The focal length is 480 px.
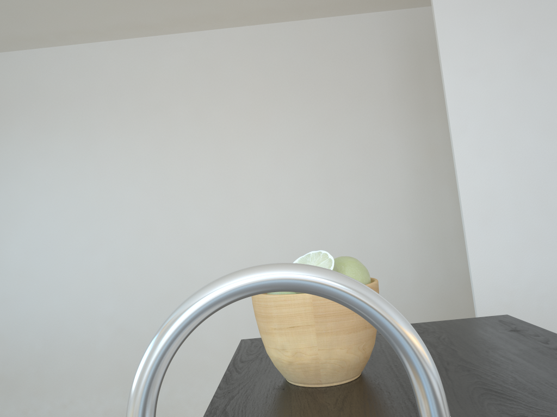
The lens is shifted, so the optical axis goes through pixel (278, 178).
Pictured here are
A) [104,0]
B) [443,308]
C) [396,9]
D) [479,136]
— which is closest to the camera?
[479,136]

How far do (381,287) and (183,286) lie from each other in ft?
4.46

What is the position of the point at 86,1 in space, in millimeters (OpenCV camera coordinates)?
(-1173, -1084, 2945)

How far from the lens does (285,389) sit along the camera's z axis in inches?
28.1

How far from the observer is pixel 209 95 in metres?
3.46

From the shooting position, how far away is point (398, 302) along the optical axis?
10.7 feet

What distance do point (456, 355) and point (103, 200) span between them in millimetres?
3021

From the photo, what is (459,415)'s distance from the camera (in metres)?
0.56

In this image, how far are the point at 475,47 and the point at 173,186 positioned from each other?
85.3 inches

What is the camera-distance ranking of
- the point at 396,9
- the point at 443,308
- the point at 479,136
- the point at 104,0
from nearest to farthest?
the point at 479,136, the point at 104,0, the point at 443,308, the point at 396,9

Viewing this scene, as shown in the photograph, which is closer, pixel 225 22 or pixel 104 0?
pixel 104 0

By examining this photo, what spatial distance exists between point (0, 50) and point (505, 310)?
3645mm

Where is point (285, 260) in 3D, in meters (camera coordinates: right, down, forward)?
(0.05, 0.57, 3.31)

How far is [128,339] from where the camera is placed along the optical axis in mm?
3286

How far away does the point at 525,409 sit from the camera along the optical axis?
1.83ft

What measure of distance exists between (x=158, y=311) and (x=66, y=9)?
2.06 m

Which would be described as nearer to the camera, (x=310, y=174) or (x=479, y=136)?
(x=479, y=136)

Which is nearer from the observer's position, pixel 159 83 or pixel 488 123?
pixel 488 123

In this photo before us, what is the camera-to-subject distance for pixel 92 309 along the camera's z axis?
10.9ft

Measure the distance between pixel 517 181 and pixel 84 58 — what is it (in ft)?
9.81

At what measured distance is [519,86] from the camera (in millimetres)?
2023

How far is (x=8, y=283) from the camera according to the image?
3.35 metres

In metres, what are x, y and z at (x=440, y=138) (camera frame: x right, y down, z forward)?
(1.14, -0.28, 3.37)
